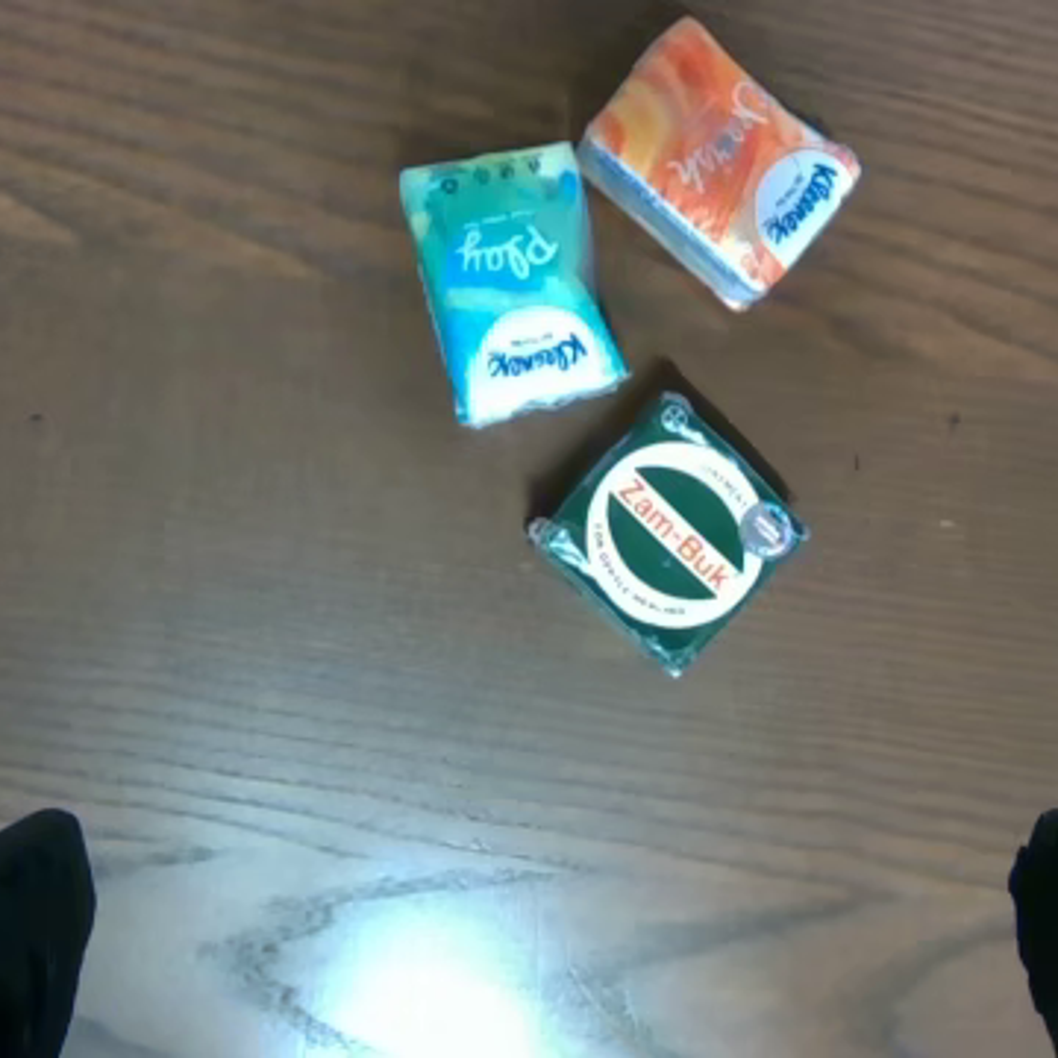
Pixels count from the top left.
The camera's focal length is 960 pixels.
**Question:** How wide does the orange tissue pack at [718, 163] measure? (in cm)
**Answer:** 7

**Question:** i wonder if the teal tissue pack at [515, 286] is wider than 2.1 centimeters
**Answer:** yes

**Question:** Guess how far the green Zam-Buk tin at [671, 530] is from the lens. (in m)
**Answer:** 0.29

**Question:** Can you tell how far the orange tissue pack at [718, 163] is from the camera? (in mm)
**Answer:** 285

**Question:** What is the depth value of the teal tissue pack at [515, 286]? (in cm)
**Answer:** 27

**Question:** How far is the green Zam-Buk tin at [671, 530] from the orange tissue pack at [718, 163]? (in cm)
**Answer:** 11

